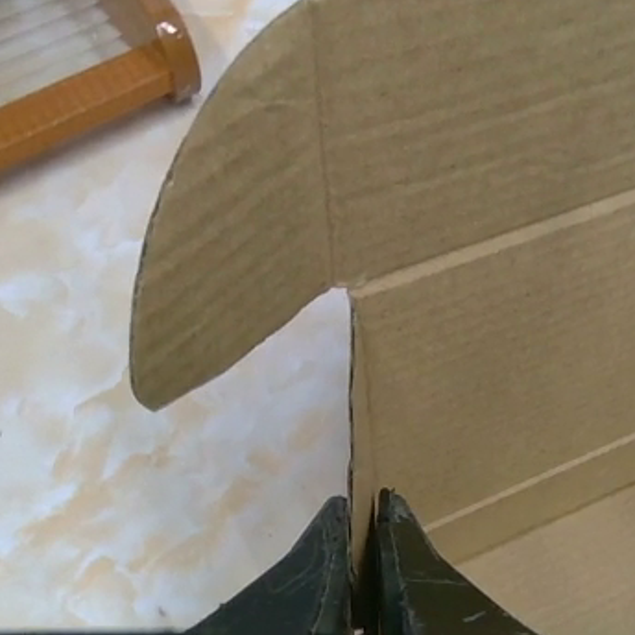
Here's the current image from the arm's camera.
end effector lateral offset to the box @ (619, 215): Right 5 centimetres
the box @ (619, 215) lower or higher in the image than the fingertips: Higher
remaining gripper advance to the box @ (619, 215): 3 centimetres
